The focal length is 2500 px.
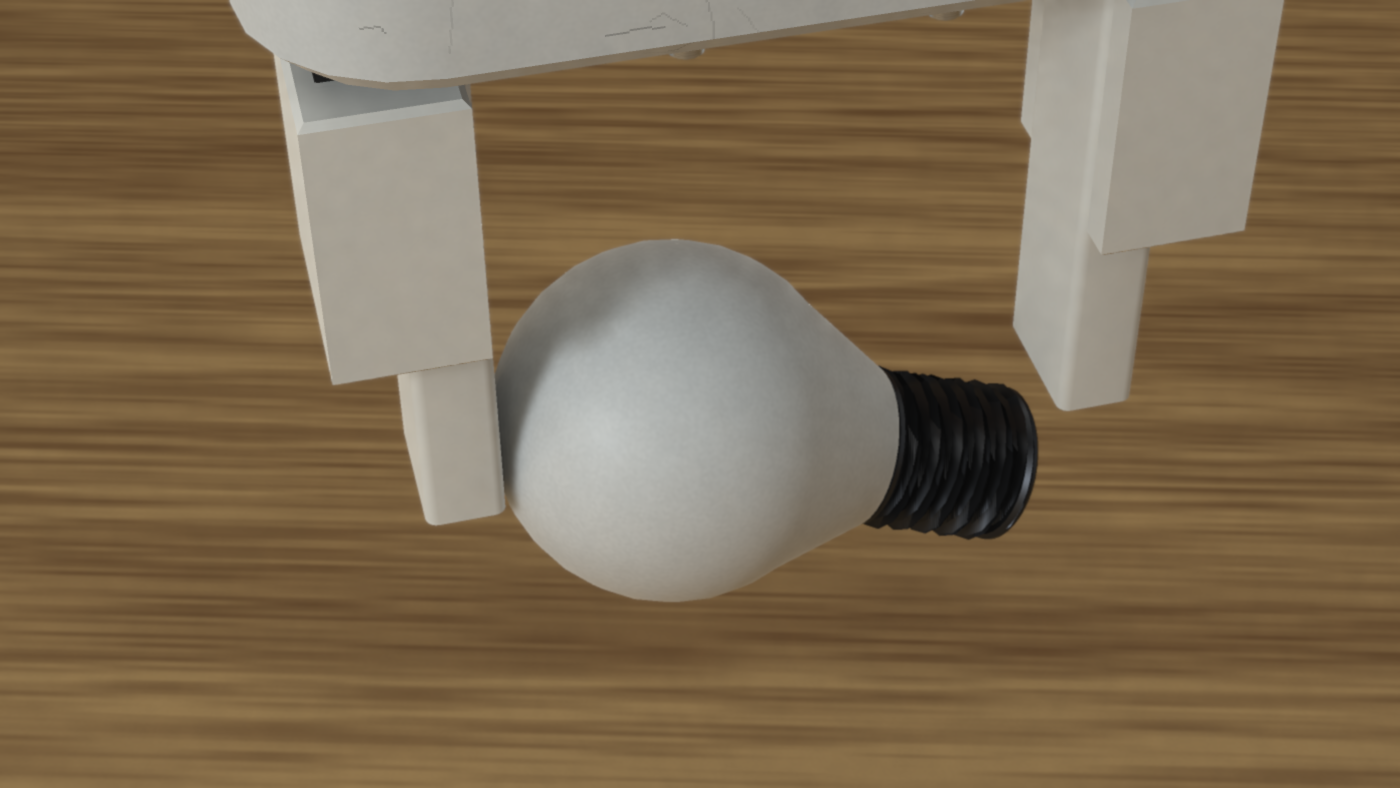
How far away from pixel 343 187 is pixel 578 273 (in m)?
0.061

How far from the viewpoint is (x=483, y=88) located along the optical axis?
2.318 ft

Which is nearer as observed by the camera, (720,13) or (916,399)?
(720,13)

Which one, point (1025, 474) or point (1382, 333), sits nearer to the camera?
point (1025, 474)

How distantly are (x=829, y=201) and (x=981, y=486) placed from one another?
0.878 ft

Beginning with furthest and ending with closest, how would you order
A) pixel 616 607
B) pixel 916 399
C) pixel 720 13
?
pixel 616 607 > pixel 916 399 > pixel 720 13

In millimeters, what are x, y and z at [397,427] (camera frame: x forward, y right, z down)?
(556, -67, 7)

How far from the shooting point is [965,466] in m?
0.389

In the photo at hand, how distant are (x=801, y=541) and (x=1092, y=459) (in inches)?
7.40

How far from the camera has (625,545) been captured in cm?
36.0

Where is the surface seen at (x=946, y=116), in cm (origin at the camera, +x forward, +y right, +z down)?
(69.3, 6.8, -7.7)

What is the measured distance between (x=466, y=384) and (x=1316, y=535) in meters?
0.239

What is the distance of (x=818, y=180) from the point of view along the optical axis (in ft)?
2.164

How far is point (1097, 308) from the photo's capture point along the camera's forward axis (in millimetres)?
371

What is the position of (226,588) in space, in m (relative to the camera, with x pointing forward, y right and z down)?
(0.505, -0.096, 0.039)

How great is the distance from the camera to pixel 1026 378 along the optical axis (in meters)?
0.576

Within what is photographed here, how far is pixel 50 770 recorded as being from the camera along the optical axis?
0.457m

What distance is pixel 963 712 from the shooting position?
47.3 cm

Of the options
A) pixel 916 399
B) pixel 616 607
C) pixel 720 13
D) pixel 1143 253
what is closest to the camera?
pixel 720 13

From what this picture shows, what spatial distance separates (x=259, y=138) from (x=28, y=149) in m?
0.061

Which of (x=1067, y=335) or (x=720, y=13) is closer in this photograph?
(x=720, y=13)

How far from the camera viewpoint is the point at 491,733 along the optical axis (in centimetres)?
46.7

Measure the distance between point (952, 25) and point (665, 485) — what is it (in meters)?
0.419
